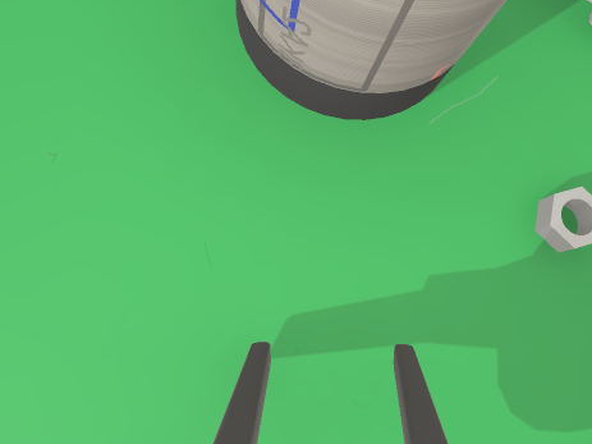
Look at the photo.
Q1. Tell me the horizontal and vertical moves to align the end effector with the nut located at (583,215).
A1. 58 mm to the right / 18 mm up

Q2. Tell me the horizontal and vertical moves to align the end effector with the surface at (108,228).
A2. 46 mm to the left / 21 mm up

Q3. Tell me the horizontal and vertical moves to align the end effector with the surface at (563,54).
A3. 59 mm to the right / 51 mm up

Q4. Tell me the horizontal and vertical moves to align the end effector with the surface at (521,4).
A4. 49 mm to the right / 63 mm up

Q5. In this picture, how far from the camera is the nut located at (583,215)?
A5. About 126 mm

